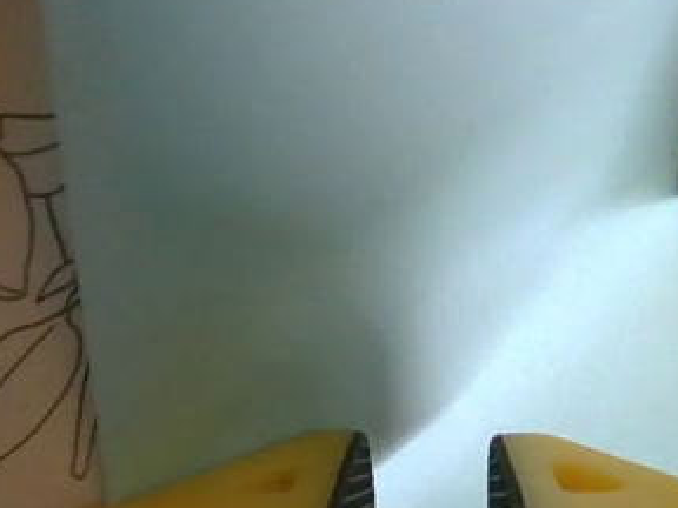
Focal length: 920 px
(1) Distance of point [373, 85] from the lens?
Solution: Approx. 3.1 inches.
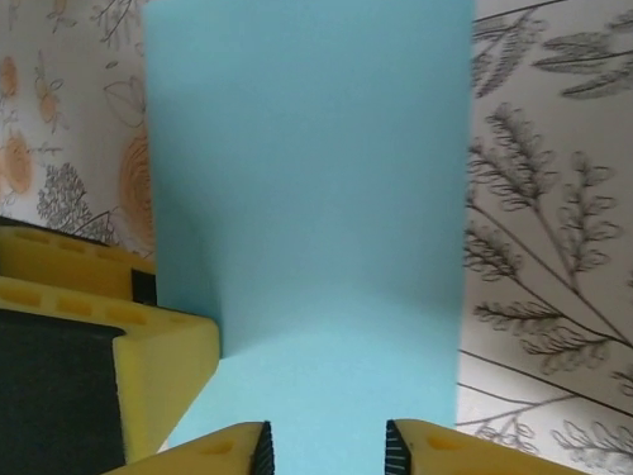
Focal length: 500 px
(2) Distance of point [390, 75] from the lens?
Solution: Approx. 4.5 inches.
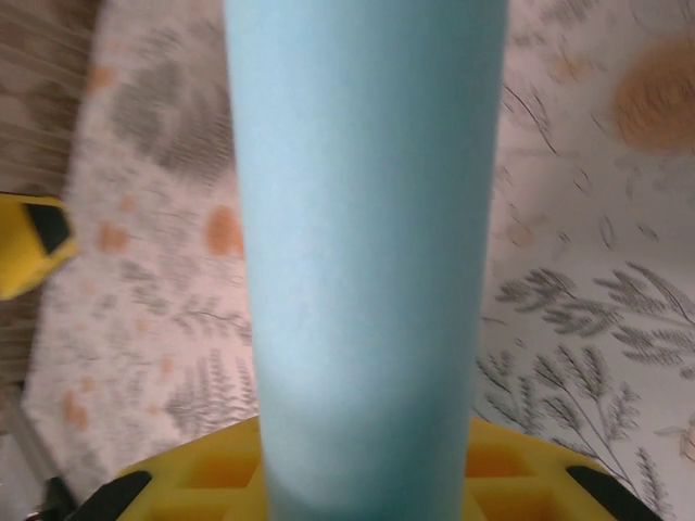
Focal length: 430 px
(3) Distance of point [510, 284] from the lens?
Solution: Approx. 7.7 inches.
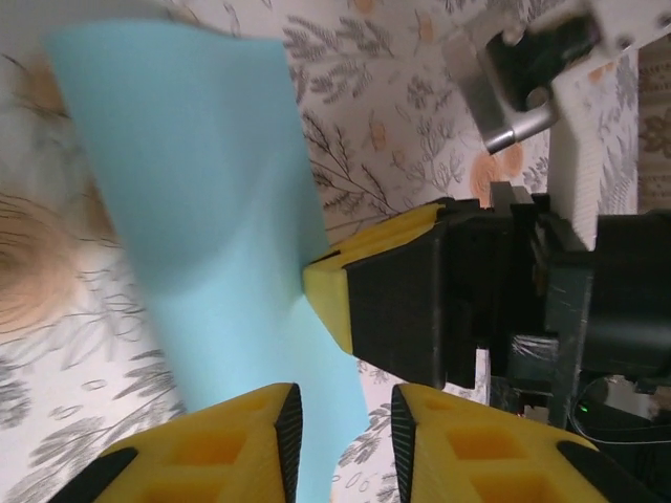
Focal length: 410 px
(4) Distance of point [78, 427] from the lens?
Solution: Approx. 5.2 inches.
